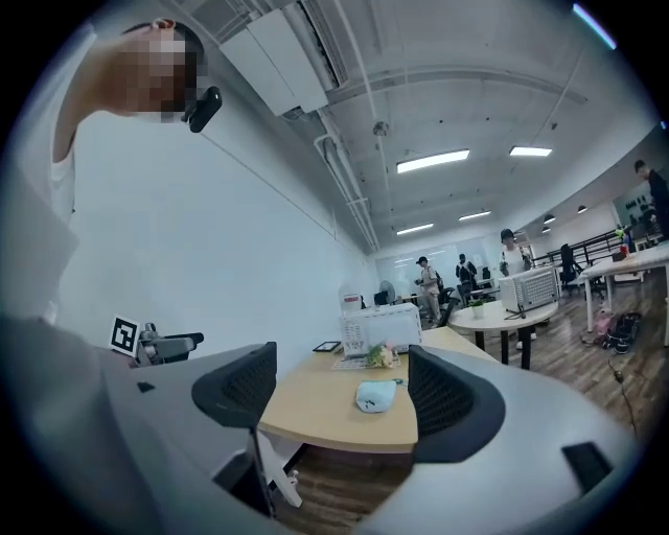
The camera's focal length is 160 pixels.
Prompt: distance between the surface at (239, 158) and the surface at (473, 313)? Round it.
Response: 232 cm

Prompt: Looking at this photo, would you say the surface at (374, 365) is nearer to the camera than the surface at (239, 158)? Yes or no?
Response: yes

Prompt: Along the camera's optical axis, how much farther is the surface at (453, 269) than the surface at (404, 183)? Round it.
Response: 117 cm

Prompt: Along the viewing direction, how far away is the surface at (317, 313)? Round it.
Response: 155 cm

Prompt: Along the viewing direction, how far away is the surface at (232, 210)? Round it.
Response: 81 cm

Prompt: Tell me how far into the scene the surface at (473, 313) sits, measured from the camera. Round it.
Response: 116 cm

